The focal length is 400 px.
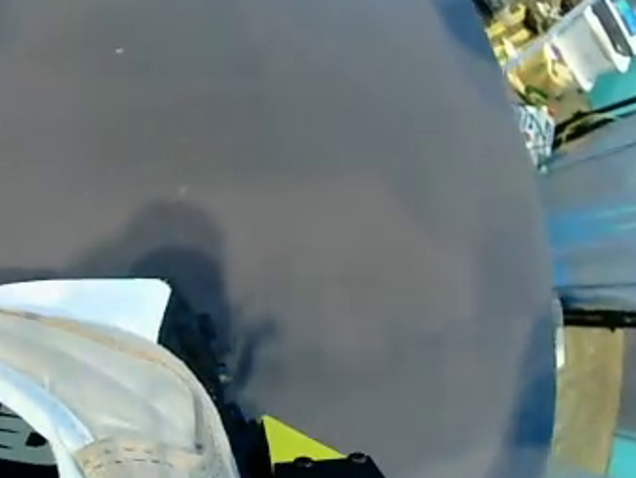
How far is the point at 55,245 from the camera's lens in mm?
227

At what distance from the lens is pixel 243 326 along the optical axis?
26.6cm

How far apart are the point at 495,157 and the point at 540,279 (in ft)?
0.44

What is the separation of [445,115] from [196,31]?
23.3 cm

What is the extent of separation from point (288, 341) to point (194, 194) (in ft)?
0.40

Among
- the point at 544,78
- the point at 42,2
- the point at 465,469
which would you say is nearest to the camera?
the point at 42,2

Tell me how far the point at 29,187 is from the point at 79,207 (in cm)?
4.4

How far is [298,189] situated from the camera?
0.29 meters

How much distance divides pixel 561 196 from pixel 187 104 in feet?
2.21

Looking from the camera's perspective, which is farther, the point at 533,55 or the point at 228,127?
the point at 533,55

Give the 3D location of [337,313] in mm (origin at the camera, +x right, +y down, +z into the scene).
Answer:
(15, 54, 291)

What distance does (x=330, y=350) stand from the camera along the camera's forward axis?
286 mm

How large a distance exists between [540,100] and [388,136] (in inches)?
64.53

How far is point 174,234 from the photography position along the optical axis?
257mm

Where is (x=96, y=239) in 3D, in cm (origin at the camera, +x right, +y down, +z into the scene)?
(-14.7, -0.1, 23.8)

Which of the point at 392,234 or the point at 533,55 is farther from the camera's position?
the point at 533,55

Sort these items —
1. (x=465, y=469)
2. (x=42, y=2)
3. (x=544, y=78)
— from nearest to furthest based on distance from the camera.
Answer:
(x=42, y=2), (x=465, y=469), (x=544, y=78)

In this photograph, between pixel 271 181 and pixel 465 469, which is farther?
pixel 465 469

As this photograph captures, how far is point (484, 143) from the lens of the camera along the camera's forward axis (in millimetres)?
369

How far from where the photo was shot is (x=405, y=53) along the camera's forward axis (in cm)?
35.2

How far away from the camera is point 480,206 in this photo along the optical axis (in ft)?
1.16

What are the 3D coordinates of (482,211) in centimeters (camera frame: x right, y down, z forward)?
(15.7, -2.7, 35.5)

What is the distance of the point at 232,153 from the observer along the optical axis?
279 mm
